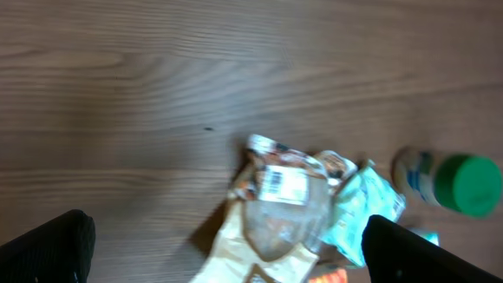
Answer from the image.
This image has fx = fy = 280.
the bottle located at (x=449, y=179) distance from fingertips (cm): 31.6
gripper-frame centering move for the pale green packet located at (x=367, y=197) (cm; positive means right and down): +17.3, +15.6
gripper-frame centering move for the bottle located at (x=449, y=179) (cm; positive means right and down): +24.0, +10.9
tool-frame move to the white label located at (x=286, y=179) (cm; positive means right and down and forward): +6.2, +10.2, +16.4
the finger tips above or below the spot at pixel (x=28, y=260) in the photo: above
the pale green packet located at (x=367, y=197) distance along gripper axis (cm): 20.1
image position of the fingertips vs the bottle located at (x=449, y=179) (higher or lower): lower
